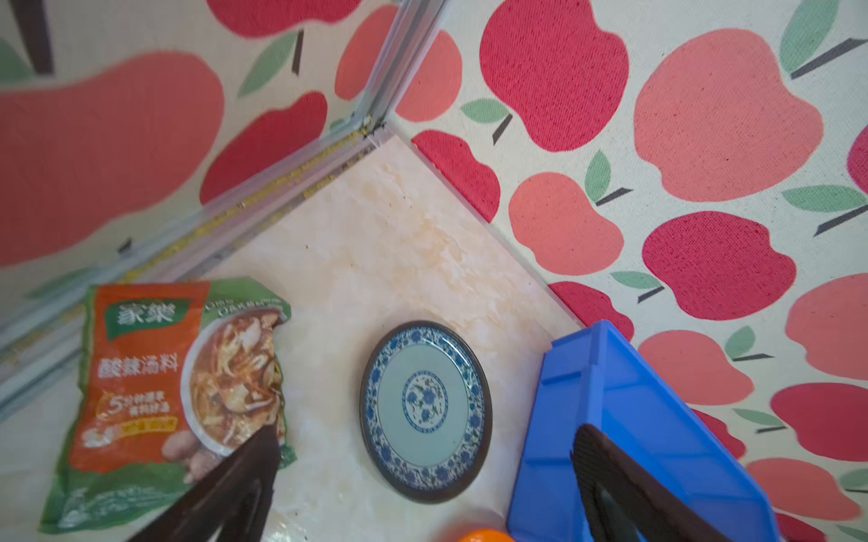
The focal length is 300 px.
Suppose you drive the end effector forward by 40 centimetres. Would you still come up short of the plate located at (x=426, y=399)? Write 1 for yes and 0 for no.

0

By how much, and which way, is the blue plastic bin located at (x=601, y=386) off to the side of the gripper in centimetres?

18.3 to the right

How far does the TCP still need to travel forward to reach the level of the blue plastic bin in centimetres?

16.4

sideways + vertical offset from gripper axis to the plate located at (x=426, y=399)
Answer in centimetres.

0.1 to the right / 16.4 down

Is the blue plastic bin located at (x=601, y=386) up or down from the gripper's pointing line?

down

